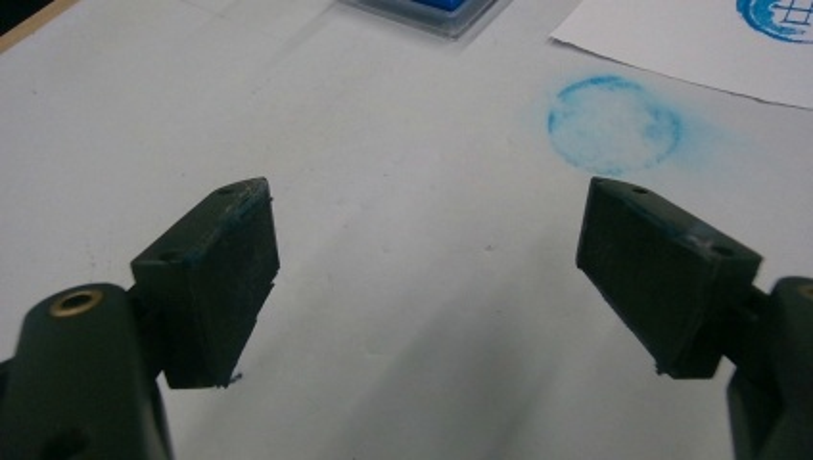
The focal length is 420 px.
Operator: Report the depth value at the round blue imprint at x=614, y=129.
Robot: 15.4 centimetres
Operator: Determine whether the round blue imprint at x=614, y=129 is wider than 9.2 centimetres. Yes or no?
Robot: no
